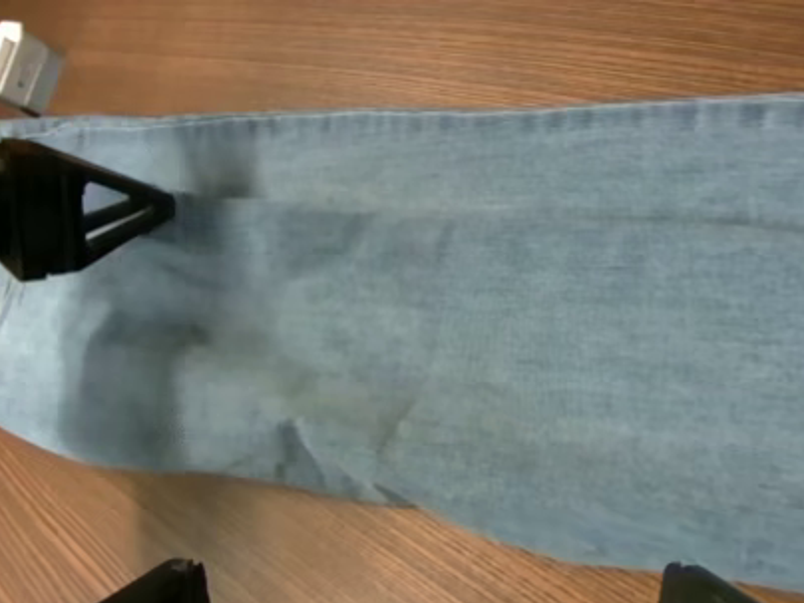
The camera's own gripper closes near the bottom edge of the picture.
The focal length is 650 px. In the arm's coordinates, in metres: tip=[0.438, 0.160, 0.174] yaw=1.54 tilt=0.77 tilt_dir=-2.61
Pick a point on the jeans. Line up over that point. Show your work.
Jeans: at (639, 299)
Going straight down, the gripper lands at: (646, 528)
Error right in the picture ≈ 0.002 m
Error up in the picture ≈ 0.093 m
Picture right, in the arm's axes = (cos(yaw), sin(yaw)) = (cos(1.54), sin(1.54)) = (0.031, 1.000)
Picture up, in the arm's axes = (-sin(yaw), cos(yaw)) = (-1.000, 0.031)
Move = error right × picture right + error up × picture up = 0.002 × (0.031, 1.000) + 0.093 × (-1.000, 0.031) = (-0.093, 0.005) m
Target = tip + move = (0.438, 0.160) + (-0.093, 0.005) = (0.345, 0.165) m
Length of the move = √((-0.093)² + 0.005²) = 0.093 m
Lined up before the move (within 0.02 m)? 0.093 ≥ 0.02, so no
